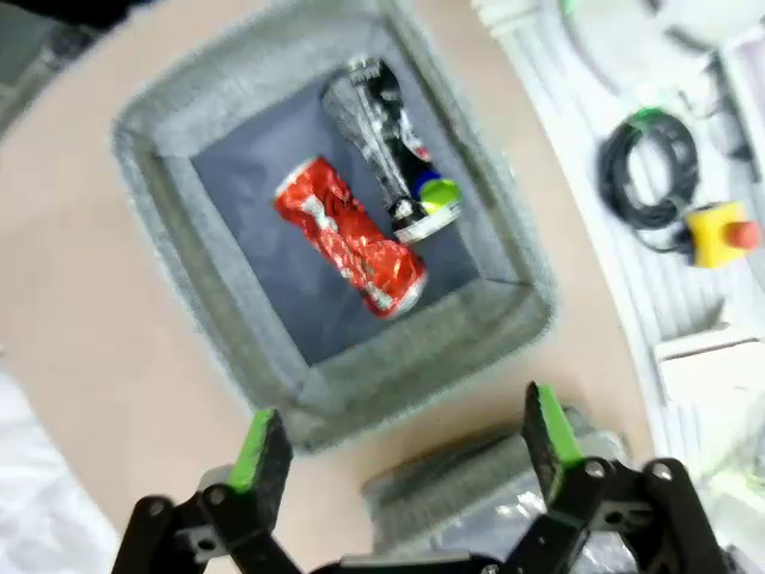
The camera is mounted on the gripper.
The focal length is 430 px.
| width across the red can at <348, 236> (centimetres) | 4.2 |
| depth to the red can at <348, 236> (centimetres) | 29.9 |
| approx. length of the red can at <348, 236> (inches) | 4.9 |
